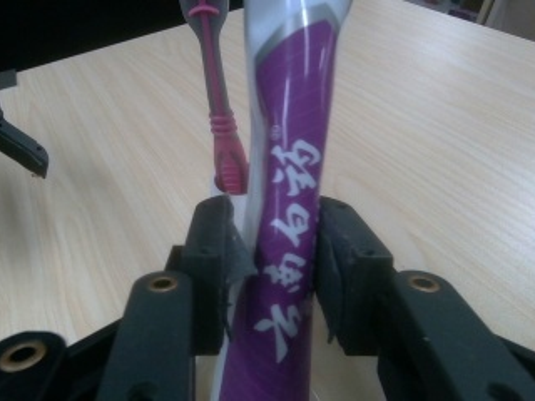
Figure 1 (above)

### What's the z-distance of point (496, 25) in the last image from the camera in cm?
140

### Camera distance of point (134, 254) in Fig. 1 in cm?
24

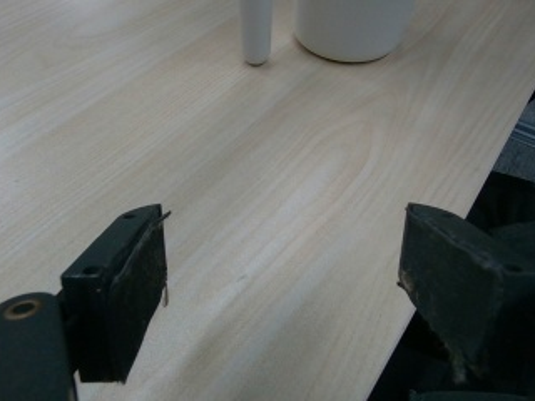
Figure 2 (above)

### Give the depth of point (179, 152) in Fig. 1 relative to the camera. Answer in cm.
31

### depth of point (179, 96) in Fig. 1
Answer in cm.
38

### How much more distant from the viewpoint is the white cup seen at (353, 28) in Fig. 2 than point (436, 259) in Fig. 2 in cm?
13

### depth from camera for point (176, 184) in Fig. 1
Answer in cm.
29

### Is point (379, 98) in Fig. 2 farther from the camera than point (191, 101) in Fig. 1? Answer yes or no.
No

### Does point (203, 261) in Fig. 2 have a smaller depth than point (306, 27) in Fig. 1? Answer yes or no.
No

